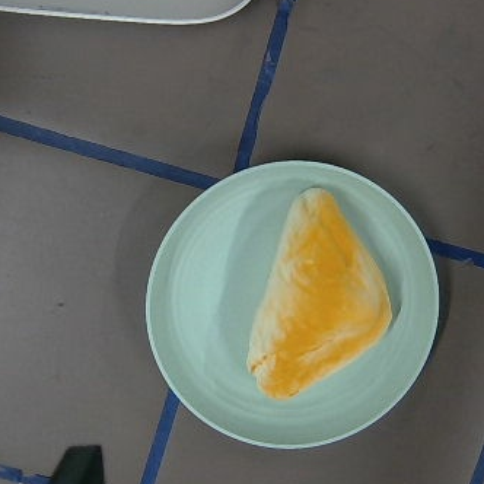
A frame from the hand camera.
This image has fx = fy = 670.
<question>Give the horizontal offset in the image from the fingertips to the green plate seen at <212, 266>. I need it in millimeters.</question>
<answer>left by 43</answer>
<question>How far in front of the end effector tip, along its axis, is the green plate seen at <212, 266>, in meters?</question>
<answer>0.306</answer>
